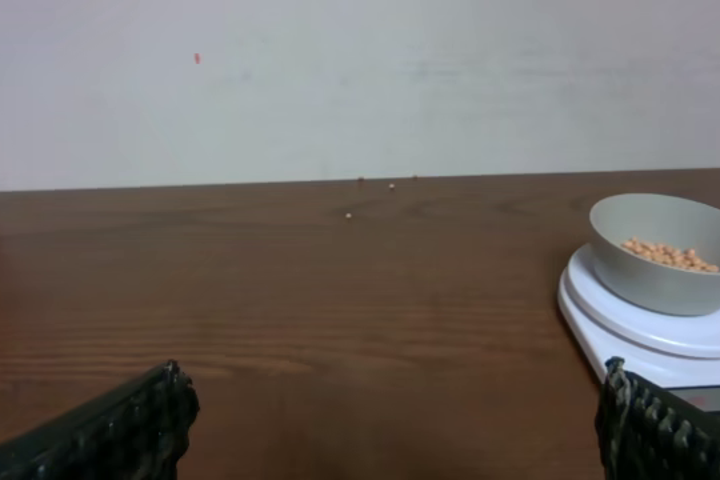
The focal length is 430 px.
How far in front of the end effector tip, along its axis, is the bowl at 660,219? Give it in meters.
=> Roughly 0.264 meters.
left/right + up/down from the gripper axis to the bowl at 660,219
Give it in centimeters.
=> Shift 22.0 centimeters right and 7.1 centimeters down.
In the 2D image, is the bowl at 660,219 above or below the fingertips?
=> The bowl at 660,219 appears above the fingertips in the 2D image.
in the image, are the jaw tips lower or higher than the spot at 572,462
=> In the image, the jaw tips appear higher than the spot at 572,462.
